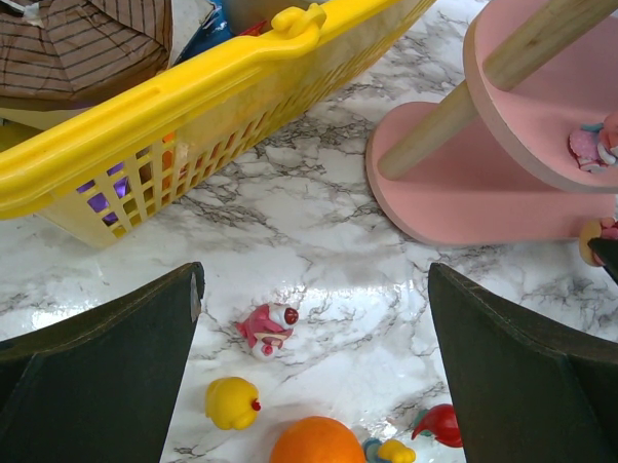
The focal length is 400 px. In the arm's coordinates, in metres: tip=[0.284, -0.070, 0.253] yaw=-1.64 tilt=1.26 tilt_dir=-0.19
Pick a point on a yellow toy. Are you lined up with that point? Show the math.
Yellow toy: at (231, 396)
Spot straight below the gripper: (226, 331)
Offset right in the image: about 0.001 m
Offset up in the image: about -0.051 m
Image right, in the arm's axes = (cos(yaw), sin(yaw)) = (cos(-1.64), sin(-1.64)) = (-0.069, -0.998)
Image up, in the arm's axes = (-sin(yaw), cos(yaw)) = (0.998, -0.069)
Move = offset right * image right + offset up * image up = 0.001 * (-0.069, -0.998) + (-0.051) * (0.998, -0.069) = (-0.051, 0.003) m
Goal = tip + move = (0.284, -0.070) + (-0.051, 0.003) = (0.233, -0.067) m
Length of the move = sqrt((-0.051)^2 + 0.003^2) = 0.051 m
Lined up (within 0.02 m)? 0.051 >= 0.02, so no
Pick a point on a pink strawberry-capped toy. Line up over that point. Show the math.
Pink strawberry-capped toy: at (265, 329)
Spot straight below the gripper: (226, 331)
Offset right in the image: about 0.024 m
Offset up in the image: about -0.001 m
Image right, in the arm's axes = (cos(yaw), sin(yaw)) = (cos(-1.64), sin(-1.64)) = (-0.069, -0.998)
Image up, in the arm's axes = (-sin(yaw), cos(yaw)) = (0.998, -0.069)
Move = offset right * image right + offset up * image up = 0.024 * (-0.069, -0.998) + (-0.001) * (0.998, -0.069) = (-0.003, -0.024) m
Goal = tip + move = (0.284, -0.070) + (-0.003, -0.024) = (0.281, -0.094) m
Length of the move = sqrt((-0.003)^2 + (-0.024)^2) = 0.024 m
Lined up to begin with (within 0.02 m)? 0.024 >= 0.02, so no
